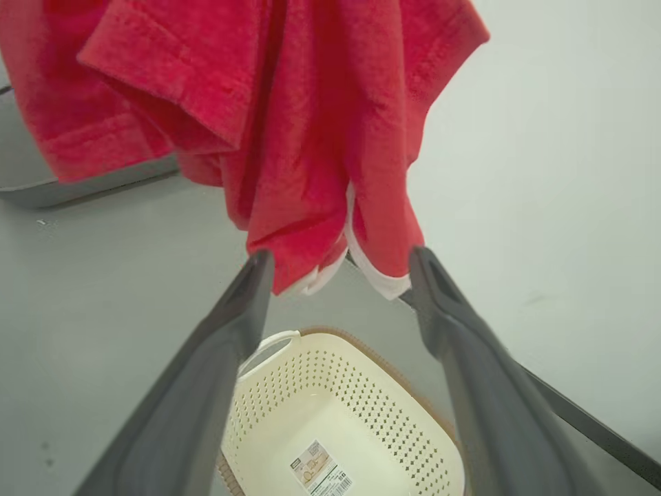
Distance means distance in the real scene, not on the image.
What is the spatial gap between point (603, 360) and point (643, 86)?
370 mm

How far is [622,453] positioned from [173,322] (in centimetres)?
80.0

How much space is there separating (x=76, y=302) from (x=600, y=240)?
0.912 meters

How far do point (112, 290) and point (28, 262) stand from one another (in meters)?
0.213

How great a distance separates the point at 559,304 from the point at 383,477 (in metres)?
0.363

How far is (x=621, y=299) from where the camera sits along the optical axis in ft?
1.466

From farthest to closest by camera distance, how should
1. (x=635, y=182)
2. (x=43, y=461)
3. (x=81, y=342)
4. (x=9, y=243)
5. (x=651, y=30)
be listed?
(x=9, y=243)
(x=81, y=342)
(x=43, y=461)
(x=635, y=182)
(x=651, y=30)

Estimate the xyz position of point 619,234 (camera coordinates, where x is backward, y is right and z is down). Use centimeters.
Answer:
(-42.1, 35.9, -1.7)

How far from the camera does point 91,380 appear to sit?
0.555 m

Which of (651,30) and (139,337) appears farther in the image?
(139,337)

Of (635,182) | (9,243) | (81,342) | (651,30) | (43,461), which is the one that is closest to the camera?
(651,30)

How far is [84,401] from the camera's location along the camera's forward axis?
0.527m

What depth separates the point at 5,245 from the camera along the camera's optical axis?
2.348 ft

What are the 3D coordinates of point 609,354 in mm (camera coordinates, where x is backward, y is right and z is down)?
(-483, 400, 152)

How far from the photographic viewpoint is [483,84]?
0.469m

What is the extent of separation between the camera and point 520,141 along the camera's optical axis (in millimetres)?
464

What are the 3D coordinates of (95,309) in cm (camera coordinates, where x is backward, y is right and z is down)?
(-66.8, -47.5, 12.5)

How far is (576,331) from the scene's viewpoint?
0.506m

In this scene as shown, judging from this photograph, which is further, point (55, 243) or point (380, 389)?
point (55, 243)

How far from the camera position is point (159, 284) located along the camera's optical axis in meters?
0.738

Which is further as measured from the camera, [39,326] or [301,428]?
[39,326]

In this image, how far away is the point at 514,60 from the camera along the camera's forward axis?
430 mm

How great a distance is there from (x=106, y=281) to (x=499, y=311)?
792mm
